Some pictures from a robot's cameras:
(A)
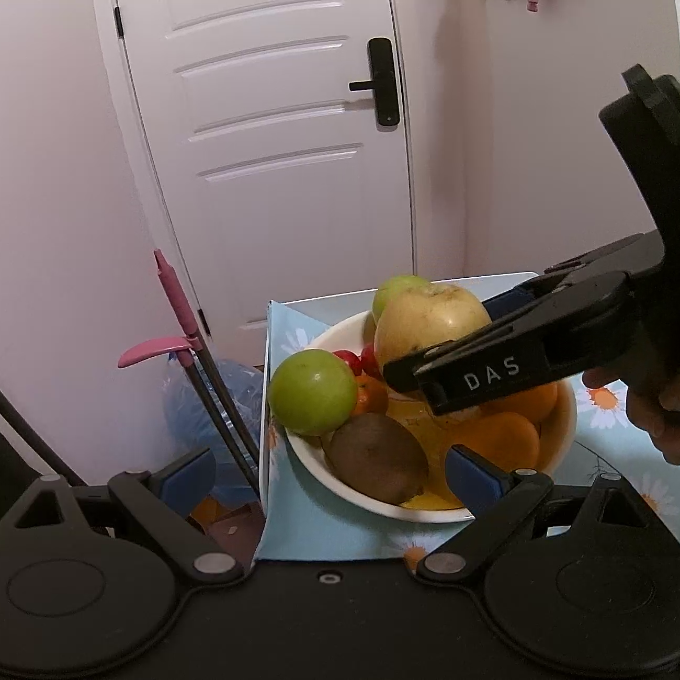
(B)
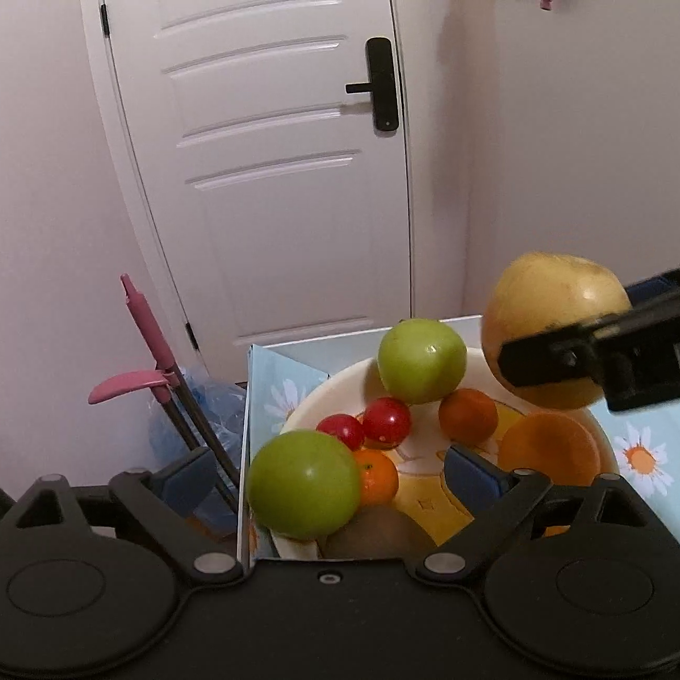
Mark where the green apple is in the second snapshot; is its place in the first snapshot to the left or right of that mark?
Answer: left
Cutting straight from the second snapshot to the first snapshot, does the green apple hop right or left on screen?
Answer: left
